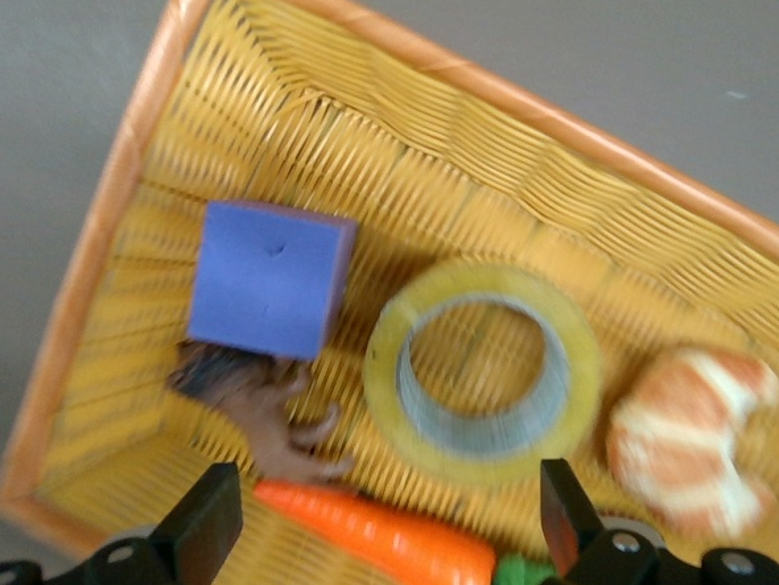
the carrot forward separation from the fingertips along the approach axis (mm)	105
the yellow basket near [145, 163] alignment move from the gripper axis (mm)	110 left, 104 up
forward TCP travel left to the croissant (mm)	77
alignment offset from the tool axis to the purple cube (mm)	57 left, 53 up
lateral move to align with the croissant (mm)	137 right
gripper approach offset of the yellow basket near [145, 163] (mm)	69
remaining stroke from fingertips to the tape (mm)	78
